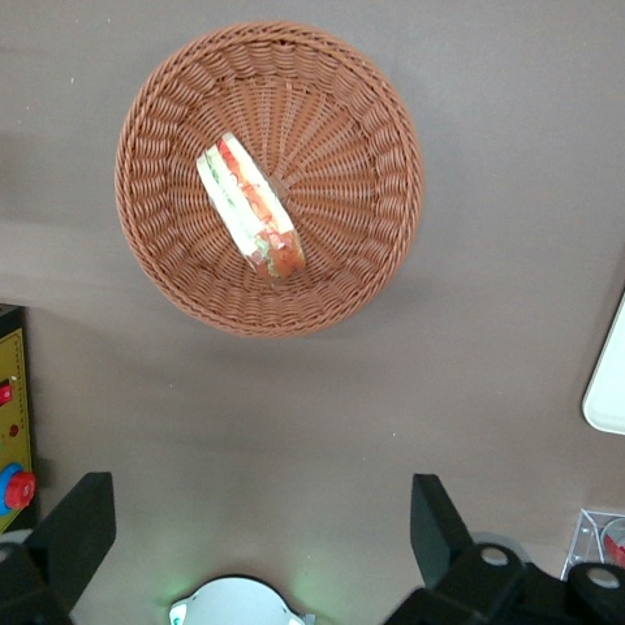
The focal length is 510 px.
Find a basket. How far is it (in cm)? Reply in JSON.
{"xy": [366, 117], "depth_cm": 48.5}
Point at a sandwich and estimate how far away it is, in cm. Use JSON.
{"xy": [250, 206], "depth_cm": 43.4}
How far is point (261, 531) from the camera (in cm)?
66.6
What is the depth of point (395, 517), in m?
0.65
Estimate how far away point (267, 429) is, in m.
0.62
